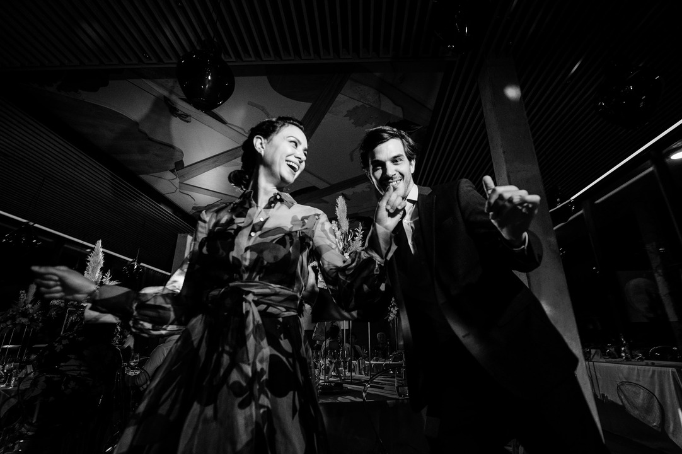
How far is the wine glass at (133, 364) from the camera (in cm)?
529.3
